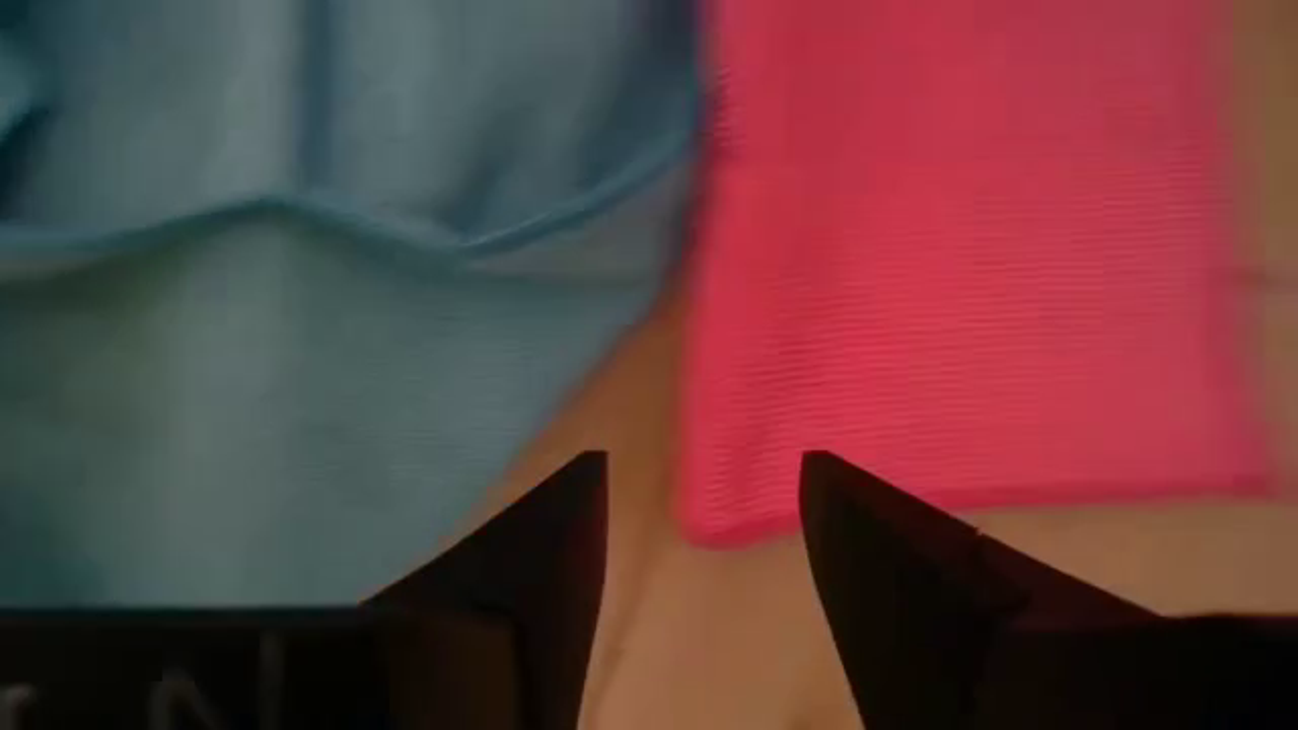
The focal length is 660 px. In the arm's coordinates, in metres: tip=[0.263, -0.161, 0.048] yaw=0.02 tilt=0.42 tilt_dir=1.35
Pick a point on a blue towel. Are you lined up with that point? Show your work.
Blue towel: pixel (305, 305)
Where the gripper would land: (673, 460)
Offset right in the picture ≈ -0.080 m
Offset up in the picture ≈ 0.034 m
Picture right, in the arm's axes = (cos(yaw), sin(yaw)) = (cos(0.02), sin(0.02)) = (1.000, 0.020)
Picture up, in the arm's axes = (-sin(yaw), cos(yaw)) = (-0.020, 1.000)
Move = offset right · picture right + offset up · picture up = -0.080 · (1.000, 0.020) + 0.034 · (-0.020, 1.000) = (-0.081, 0.032) m
New position = tip + move = (0.263, -0.161) + (-0.081, 0.032) = (0.182, -0.129) m
Length of the move = √((-0.081)² + 0.032²) = 0.087 m
Lined up (within 0.02 m)? 0.087 ≥ 0.02, so no
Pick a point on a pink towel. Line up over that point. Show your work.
Pink towel: pixel (954, 264)
Where the gripper would land: (673, 460)
Offset right in the picture ≈ 0.070 m
Offset up in the picture ≈ 0.048 m
Picture right, in the arm's axes = (cos(yaw), sin(yaw)) = (cos(0.02), sin(0.02)) = (1.000, 0.020)
Picture up, in the arm's axes = (-sin(yaw), cos(yaw)) = (-0.020, 1.000)
Move = offset right · picture right + offset up · picture up = 0.070 · (1.000, 0.020) + 0.048 · (-0.020, 1.000) = (0.069, 0.049) m
New position = tip + move = (0.263, -0.161) + (0.069, 0.049) = (0.332, -0.112) m
Length of the move = √(0.069² + 0.049²) = 0.085 m
Lined up before moving (within 0.02 m)? 0.085 ≥ 0.02, so no
